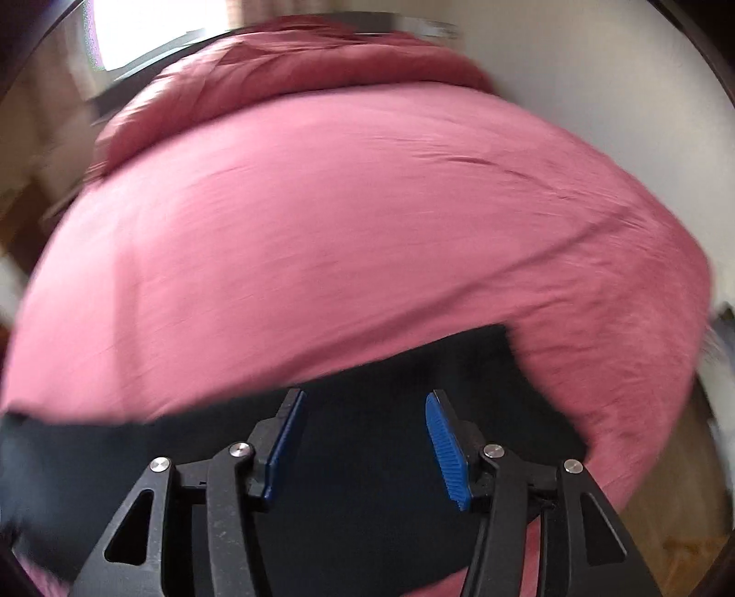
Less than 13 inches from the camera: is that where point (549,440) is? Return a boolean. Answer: True
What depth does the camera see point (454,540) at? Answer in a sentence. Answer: Point (454,540) is at a depth of 5.1 inches.
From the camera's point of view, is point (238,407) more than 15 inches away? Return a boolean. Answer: False
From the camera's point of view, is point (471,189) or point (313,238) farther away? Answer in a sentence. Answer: For point (313,238) versus point (471,189), the deeper object is point (471,189).
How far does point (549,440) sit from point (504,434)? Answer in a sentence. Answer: Between point (504,434) and point (549,440), the distance is 1.6 inches.
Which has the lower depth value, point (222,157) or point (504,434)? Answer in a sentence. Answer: Of point (222,157) and point (504,434), the one in front from the camera's view is point (504,434).
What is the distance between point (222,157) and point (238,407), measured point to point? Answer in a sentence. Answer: The actual distance between point (222,157) and point (238,407) is close to 19.9 inches.
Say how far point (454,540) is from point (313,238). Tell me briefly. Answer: Straight-line distance, point (454,540) to point (313,238): 11.5 inches.
